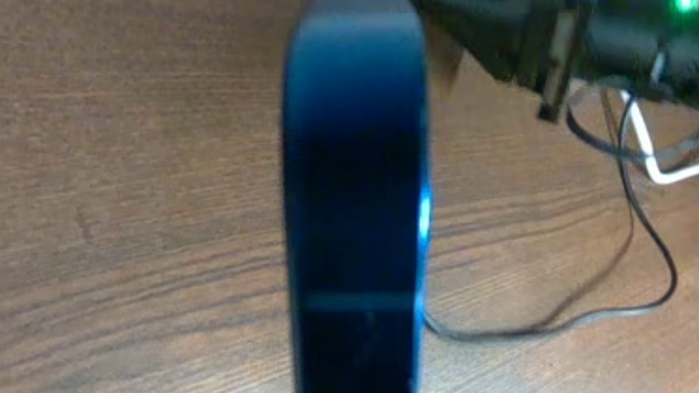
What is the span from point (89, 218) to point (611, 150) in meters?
0.407

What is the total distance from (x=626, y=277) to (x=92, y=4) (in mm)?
428

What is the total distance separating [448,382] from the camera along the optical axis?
13.27 inches

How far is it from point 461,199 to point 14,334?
24.4 centimetres

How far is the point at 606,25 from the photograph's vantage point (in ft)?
0.951

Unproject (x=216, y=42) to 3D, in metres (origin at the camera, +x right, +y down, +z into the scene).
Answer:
(-0.058, -0.067, 0.271)

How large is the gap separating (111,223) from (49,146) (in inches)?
1.37

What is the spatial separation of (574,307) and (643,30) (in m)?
0.215

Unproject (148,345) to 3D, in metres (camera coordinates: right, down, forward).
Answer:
(-0.078, 0.058, 0.234)

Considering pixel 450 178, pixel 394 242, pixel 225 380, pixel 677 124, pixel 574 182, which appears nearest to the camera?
pixel 394 242

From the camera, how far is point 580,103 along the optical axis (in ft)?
1.529

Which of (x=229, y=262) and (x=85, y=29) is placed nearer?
(x=85, y=29)

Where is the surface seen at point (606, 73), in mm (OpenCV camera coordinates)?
(128, -61, 303)

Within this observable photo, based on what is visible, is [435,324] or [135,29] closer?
[135,29]

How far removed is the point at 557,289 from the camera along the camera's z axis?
1.369ft

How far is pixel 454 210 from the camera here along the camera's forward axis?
357mm

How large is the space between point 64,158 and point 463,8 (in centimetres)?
20.5

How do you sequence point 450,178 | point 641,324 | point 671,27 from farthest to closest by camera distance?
point 641,324, point 450,178, point 671,27

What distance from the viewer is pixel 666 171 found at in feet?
1.819

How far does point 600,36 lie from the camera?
0.292 metres

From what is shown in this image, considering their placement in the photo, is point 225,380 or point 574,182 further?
point 574,182

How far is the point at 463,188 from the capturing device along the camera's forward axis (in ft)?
1.200

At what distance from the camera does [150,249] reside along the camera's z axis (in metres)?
0.240
